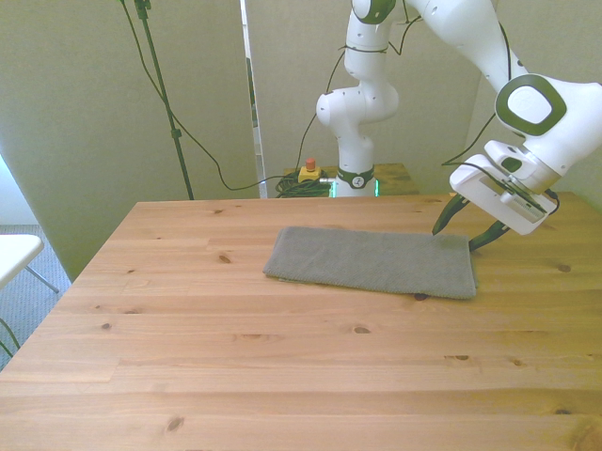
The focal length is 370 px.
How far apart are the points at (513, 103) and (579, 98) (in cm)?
9.1
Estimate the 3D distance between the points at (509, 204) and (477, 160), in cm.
11.1
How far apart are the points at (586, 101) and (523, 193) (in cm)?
16.3
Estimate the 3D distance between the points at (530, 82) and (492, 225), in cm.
26.6
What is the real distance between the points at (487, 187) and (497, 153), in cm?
6.8
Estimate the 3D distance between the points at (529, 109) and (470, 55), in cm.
20.6
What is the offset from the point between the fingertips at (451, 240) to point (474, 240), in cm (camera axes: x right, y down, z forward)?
4.8, 0.0, -0.1
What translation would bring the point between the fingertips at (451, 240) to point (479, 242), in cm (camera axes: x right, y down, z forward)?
5.1, 0.5, -1.4
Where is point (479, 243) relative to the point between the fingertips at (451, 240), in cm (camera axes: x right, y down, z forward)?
5.1, 0.7, -1.3
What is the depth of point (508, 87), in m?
0.63
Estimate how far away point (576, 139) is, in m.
0.58
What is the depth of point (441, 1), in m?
0.68
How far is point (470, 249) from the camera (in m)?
0.75
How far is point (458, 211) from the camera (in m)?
0.71
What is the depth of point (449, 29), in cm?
69.3
